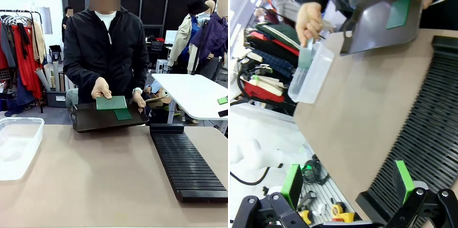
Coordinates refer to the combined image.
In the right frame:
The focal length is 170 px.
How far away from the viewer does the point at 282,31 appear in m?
1.625

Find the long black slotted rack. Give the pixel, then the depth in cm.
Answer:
[439, 119], 34.0 cm

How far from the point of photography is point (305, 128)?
2.951 ft

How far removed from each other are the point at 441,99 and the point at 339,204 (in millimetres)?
619

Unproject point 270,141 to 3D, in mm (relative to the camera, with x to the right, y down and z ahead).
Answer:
(-924, 347, 2010)

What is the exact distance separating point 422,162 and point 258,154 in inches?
33.59

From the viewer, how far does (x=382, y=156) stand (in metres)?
0.452

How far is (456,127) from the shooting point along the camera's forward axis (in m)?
0.297

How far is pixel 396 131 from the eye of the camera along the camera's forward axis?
43.9 cm

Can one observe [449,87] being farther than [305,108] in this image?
No

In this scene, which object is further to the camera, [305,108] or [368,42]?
[305,108]

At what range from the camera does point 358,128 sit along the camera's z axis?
0.564 metres

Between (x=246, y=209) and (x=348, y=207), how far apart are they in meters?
0.703

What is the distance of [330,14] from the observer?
11.326ft

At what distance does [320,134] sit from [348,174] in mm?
267

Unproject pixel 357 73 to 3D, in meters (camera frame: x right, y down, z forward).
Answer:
(0.053, -0.157, 0.660)

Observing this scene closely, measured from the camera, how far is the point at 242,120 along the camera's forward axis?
1780 mm

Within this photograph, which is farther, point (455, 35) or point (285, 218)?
point (455, 35)
